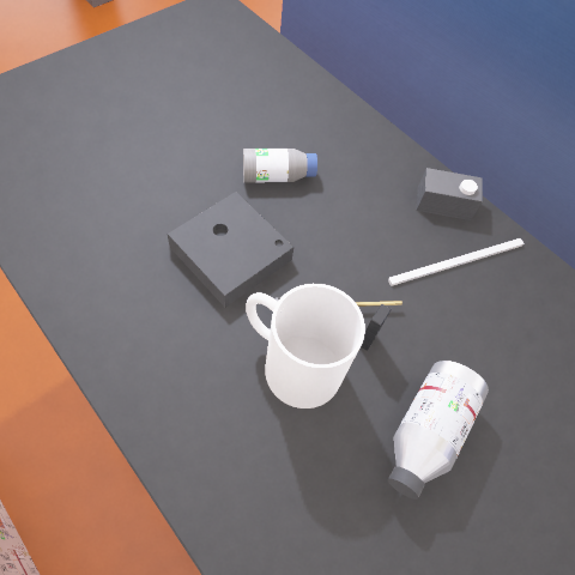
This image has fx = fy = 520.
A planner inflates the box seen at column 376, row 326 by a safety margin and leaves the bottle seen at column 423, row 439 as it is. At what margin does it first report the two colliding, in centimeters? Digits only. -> 6.4
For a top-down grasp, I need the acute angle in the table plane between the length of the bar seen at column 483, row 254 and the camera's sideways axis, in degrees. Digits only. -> 21
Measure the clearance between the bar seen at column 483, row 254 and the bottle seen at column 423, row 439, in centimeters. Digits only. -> 11.3
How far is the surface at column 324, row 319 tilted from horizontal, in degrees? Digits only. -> 90
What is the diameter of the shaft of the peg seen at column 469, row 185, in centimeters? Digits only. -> 1.9
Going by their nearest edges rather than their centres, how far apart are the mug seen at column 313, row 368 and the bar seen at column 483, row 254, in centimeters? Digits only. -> 11.1
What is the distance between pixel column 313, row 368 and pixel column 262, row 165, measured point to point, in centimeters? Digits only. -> 30.8
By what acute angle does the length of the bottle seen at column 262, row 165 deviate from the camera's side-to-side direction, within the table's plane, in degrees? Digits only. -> 5
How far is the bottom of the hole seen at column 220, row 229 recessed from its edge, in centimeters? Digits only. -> 1.0
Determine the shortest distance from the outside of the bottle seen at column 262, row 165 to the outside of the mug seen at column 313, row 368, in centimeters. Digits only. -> 20.2
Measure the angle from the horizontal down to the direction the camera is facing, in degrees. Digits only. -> 59
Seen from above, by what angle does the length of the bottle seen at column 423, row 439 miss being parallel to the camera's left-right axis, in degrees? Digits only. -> 57
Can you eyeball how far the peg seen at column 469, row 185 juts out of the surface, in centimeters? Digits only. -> 0.6
